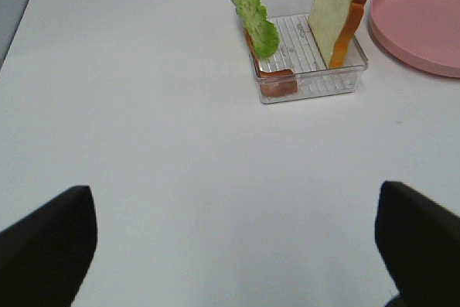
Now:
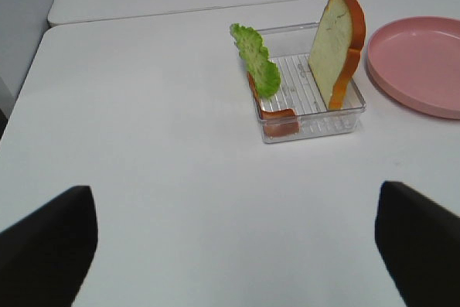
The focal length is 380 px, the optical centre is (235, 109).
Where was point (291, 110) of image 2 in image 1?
[289, 70]
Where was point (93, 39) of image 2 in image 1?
[82, 0]
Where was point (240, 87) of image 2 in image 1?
[236, 48]
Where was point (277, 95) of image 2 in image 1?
[275, 55]
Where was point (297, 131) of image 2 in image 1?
[296, 90]
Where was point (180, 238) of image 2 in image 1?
[176, 198]
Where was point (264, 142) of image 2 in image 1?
[262, 103]
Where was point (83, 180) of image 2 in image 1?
[75, 142]
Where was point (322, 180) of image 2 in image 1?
[321, 140]
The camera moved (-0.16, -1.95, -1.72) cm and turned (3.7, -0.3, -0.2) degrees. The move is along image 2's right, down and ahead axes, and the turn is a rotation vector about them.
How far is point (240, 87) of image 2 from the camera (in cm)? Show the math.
Match in image 1: (236, 48)
Lens distortion: small
With the camera's turn undone = (236, 48) rotated by (-3.7, 0.3, 0.2) degrees = (238, 73)
Disparity in y = 73 - 87 = -14 px
Pixels from centre = 73 - 109 = -36 px
Depth = (focal length * move down - pixels from centre * move ahead) / disparity = (380 * (-1.95) - (-36) * (-1.72)) / (-14) = (-741 - 61.92) / (-14) = -802.92 / (-14) = 57.4 cm
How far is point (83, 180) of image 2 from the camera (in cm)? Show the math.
Match in image 1: (75, 142)
Lens distortion: small
With the camera's turn undone = (75, 142) rotated by (-3.7, 0.3, 0.2) degrees = (76, 166)
Disparity in y = 166 - 180 = -14 px
Pixels from centre = 166 - 109 = 57 px
Depth = (focal length * move down - pixels from centre * move ahead) / disparity = (380 * (-1.95) - 57 * (-1.72)) / (-14) = (-741 - (-98.04)) / (-14) = -642.96 / (-14) = 45.9 cm
